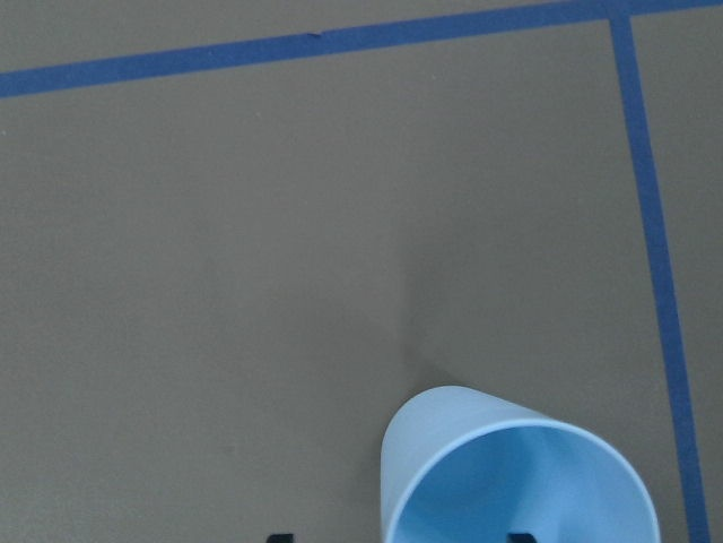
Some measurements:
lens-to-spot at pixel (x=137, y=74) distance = 21.3 cm
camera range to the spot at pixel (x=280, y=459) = 22.1 cm
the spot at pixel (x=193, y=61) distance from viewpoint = 21.5 cm
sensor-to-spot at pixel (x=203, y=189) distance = 21.6 cm
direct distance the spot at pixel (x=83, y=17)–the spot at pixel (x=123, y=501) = 19.8 cm
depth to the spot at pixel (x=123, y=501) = 21.5 cm
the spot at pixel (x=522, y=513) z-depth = 21.8 cm
